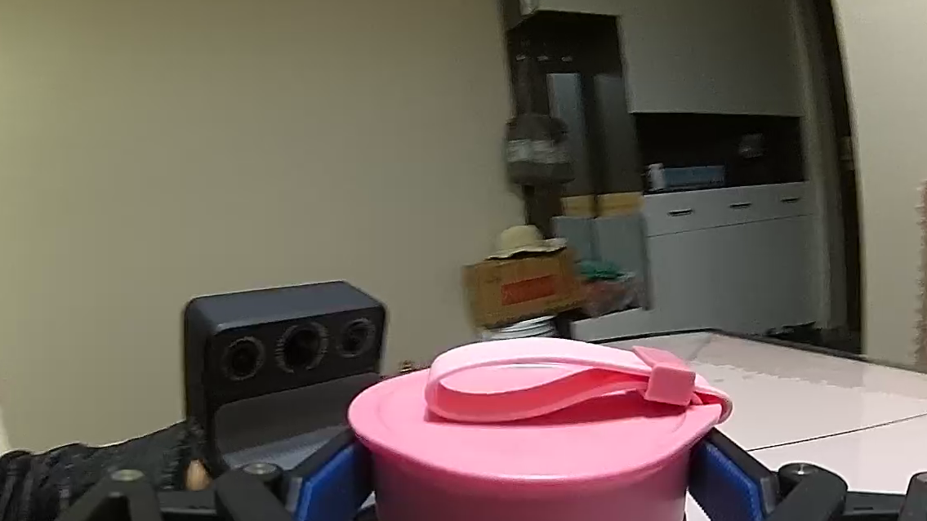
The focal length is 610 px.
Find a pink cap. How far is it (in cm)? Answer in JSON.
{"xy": [532, 460], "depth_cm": 11.2}
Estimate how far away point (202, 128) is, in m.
2.036
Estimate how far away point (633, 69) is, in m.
2.463
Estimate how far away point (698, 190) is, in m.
2.651
